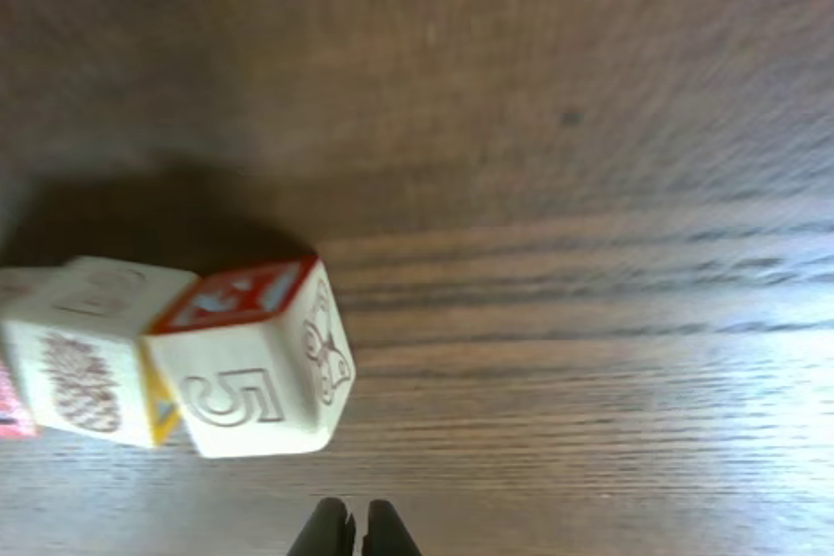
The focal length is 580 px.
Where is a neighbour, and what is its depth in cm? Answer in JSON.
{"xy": [84, 362], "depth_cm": 11.6}
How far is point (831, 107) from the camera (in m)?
0.093
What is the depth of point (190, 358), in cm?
10.9
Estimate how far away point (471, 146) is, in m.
0.108
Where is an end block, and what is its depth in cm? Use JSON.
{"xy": [255, 379], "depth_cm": 10.7}
